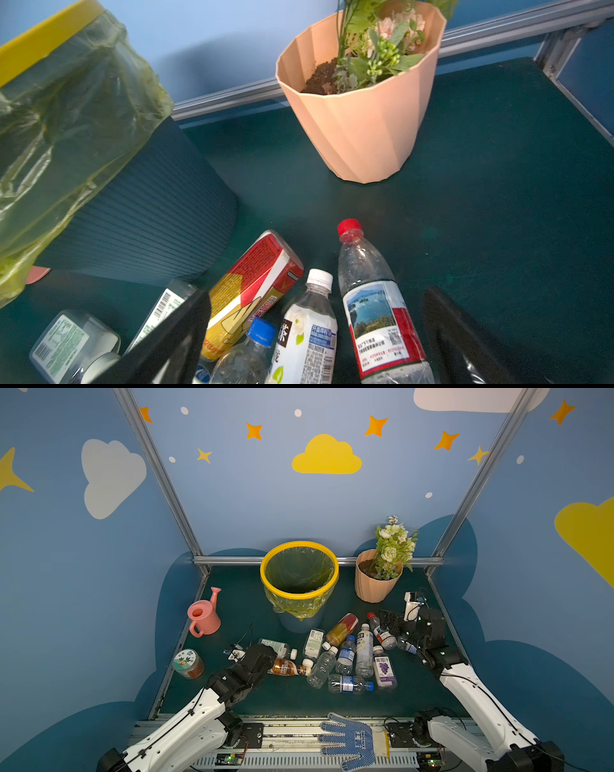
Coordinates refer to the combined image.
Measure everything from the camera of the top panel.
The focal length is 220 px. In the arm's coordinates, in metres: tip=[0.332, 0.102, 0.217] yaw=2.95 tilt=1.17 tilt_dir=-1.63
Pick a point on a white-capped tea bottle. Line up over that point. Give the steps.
White-capped tea bottle: at (309, 329)
Going straight down, the gripper lands at: (352, 335)
Error right in the image ≈ -0.041 m
Error up in the image ≈ 0.005 m
Image right, in the arm's axes = (cos(yaw), sin(yaw)) = (cos(2.95), sin(2.95)) = (-0.982, 0.190)
Image up, in the arm's axes = (-sin(yaw), cos(yaw)) = (-0.190, -0.982)
Move = error right × image right + error up × image up = -0.041 × (-0.982, 0.190) + 0.005 × (-0.190, -0.982) = (0.039, -0.013) m
Goal = tip + move = (0.332, 0.102) + (0.039, -0.013) = (0.371, 0.089) m
Length of the move = √(0.039² + (-0.013)²) = 0.041 m
Lined up already (within 0.02 m)? 0.041 ≥ 0.02, so no
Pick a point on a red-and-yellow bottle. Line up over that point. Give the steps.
Red-and-yellow bottle: at (256, 282)
Going straight down, the gripper lands at: (352, 335)
Error right in the image ≈ -0.105 m
Error up in the image ≈ 0.051 m
Image right, in the arm's axes = (cos(yaw), sin(yaw)) = (cos(2.95), sin(2.95)) = (-0.982, 0.190)
Image up, in the arm's axes = (-sin(yaw), cos(yaw)) = (-0.190, -0.982)
Move = error right × image right + error up × image up = -0.105 × (-0.982, 0.190) + 0.051 × (-0.190, -0.982) = (0.093, -0.070) m
Goal = tip + move = (0.332, 0.102) + (0.093, -0.070) = (0.425, 0.032) m
Length of the move = √(0.093² + (-0.070)²) = 0.116 m
Lined up already (within 0.02 m)? 0.116 ≥ 0.02, so no
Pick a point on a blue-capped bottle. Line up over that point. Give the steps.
Blue-capped bottle: at (253, 349)
Going straight down, the gripper lands at: (352, 335)
Error right in the image ≈ -0.112 m
Error up in the image ≈ -0.007 m
Image right, in the arm's axes = (cos(yaw), sin(yaw)) = (cos(2.95), sin(2.95)) = (-0.982, 0.190)
Image up, in the arm's axes = (-sin(yaw), cos(yaw)) = (-0.190, -0.982)
Move = error right × image right + error up × image up = -0.112 × (-0.982, 0.190) + (-0.007) × (-0.190, -0.982) = (0.111, -0.014) m
Goal = tip + move = (0.332, 0.102) + (0.111, -0.014) = (0.443, 0.088) m
Length of the move = √(0.111² + (-0.014)²) = 0.112 m
Lined up already (within 0.02 m)? 0.112 ≥ 0.02, so no
